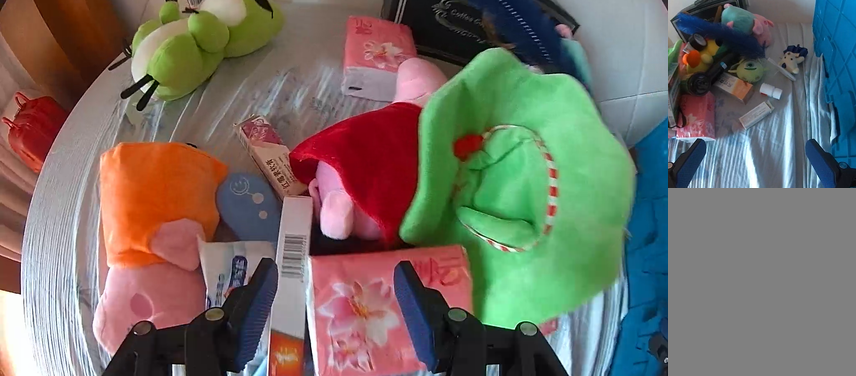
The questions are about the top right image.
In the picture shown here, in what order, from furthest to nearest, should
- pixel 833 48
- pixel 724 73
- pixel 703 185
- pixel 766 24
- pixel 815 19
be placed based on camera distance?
pixel 766 24
pixel 724 73
pixel 815 19
pixel 703 185
pixel 833 48

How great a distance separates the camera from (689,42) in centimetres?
25.2

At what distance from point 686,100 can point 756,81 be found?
0.184 meters

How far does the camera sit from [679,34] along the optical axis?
1.171 ft

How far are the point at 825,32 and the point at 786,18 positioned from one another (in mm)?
362

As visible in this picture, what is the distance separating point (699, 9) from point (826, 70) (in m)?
0.439

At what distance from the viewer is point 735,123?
0.876ft

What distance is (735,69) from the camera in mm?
305

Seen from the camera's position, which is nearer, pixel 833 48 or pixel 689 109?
pixel 833 48

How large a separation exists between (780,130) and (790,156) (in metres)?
0.061

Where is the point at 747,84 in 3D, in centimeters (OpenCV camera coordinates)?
(-3.4, -2.4, 28.4)

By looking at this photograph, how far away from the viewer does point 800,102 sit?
0.899ft

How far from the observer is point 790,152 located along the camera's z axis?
219mm

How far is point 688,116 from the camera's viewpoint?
8.97 inches

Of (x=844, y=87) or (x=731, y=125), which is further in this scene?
(x=731, y=125)

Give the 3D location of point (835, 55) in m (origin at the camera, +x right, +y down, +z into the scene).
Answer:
(0.117, -0.064, 0.160)

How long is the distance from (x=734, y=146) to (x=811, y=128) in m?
0.173

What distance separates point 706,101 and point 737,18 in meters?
0.228

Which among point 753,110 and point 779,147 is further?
point 753,110

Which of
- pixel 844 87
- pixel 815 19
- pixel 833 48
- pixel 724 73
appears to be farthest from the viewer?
pixel 724 73

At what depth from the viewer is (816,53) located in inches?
10.02

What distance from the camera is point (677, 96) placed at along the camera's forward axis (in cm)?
22.7

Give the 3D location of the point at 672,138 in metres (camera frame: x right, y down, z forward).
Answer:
(-0.253, 0.120, 0.255)
